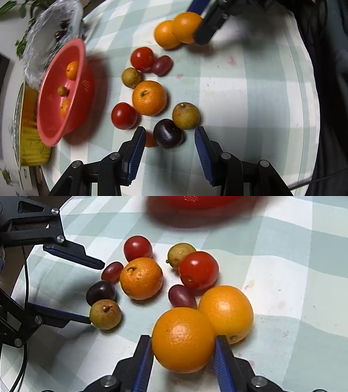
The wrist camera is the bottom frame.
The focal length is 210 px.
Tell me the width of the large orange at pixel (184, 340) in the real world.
35 mm
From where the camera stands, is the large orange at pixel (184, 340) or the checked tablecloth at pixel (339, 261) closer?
the large orange
